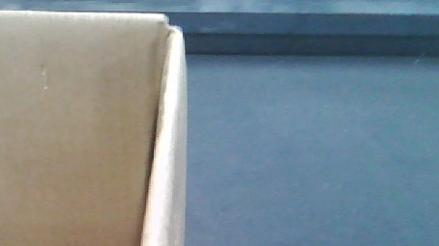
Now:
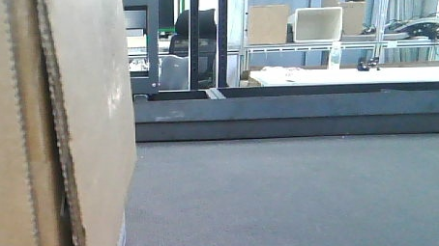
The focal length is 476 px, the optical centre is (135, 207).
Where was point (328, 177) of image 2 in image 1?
[387, 154]
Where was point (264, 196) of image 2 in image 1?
[312, 187]
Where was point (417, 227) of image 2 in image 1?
out of view
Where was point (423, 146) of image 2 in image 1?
out of view
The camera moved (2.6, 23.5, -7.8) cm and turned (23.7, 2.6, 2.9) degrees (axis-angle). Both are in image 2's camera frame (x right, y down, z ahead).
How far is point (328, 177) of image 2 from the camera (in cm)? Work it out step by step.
Same point in image 1: (387, 154)
Lens distortion: small
Corrected for the turn = (387, 154) rotated by (-23.7, -2.6, -2.9) degrees = (370, 342)
Disparity in y = 342 − 177 = 165 px
Pixels from centre = 342 − 207 = 135 px
Depth = (focal length × move down − pixels from centre × move ahead) ÷ disparity = (476 × 23.5 − 135 × (-7.8)) ÷ 165 = (11186 − (-1053)) ÷ 165 = 12239 ÷ 165 = 74.2 cm
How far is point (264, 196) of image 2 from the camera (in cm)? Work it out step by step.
Same point in image 1: (312, 187)
Lens distortion: small
Corrected for the turn = (312, 187) rotated by (-23.7, -2.6, -2.9) degrees = (302, 382)
Disparity in y = 382 − 196 = 186 px
Pixels from centre = 382 − 207 = 175 px
Depth = (focal length × move down − pixels from centre × move ahead) ÷ disparity = (476 × 23.5 − 175 × (-7.8)) ÷ 186 = (11186 − (-1365)) ÷ 186 = 12551 ÷ 186 = 67.5 cm
